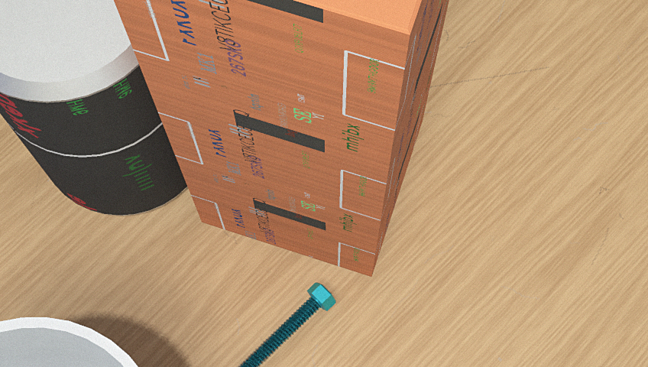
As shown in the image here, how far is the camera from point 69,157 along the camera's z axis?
1.169 feet

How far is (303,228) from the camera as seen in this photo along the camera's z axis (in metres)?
0.38

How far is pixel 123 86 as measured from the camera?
0.32 metres

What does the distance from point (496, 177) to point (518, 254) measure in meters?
0.03

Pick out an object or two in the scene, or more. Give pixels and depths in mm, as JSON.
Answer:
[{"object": "bolt", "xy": [293, 323], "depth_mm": 403}]

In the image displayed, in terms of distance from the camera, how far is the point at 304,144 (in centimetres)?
29.9

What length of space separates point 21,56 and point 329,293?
0.15m

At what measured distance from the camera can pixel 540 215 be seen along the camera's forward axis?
42.3 cm

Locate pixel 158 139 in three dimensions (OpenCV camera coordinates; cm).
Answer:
(-5.5, -1.4, 36.6)

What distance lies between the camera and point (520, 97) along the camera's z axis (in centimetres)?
43.8

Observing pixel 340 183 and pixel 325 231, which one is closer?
pixel 340 183

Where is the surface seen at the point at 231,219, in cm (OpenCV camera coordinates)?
(-3.3, 1.3, 40.3)

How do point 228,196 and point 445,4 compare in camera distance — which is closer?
point 445,4

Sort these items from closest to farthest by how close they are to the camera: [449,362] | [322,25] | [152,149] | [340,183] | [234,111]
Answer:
[322,25]
[234,111]
[340,183]
[152,149]
[449,362]

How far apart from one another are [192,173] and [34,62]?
72 millimetres

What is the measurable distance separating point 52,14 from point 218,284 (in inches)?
5.41

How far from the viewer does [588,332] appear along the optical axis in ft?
1.34

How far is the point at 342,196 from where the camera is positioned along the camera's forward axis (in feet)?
1.09
